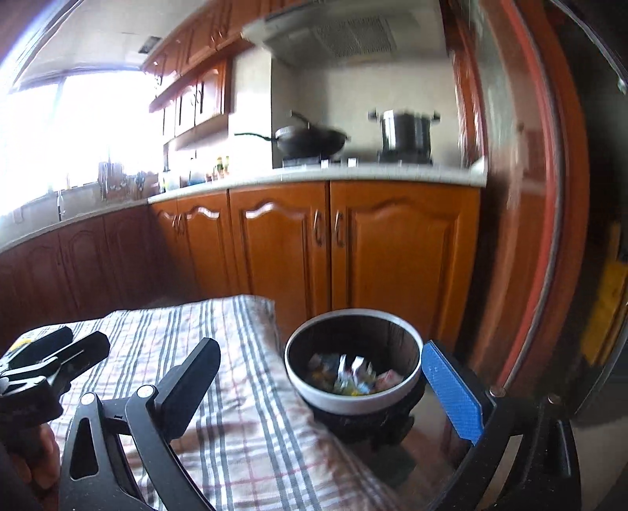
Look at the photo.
Q1. Who is nearer to the camera, point (x=473, y=225) or point (x=258, y=381)?
A1. Point (x=258, y=381)

Q2. Which sits further from the lens, point (x=278, y=392) or point (x=185, y=173)?
A2. Point (x=185, y=173)

Q3. Quick one: depth of point (x=463, y=318)?
A3. 707 mm

Q4. Can you tell how far point (x=160, y=169) is from the camera?
A4. 1770 mm

Q5. What's the depth of point (x=143, y=246) in this frame?
A5. 1313 mm

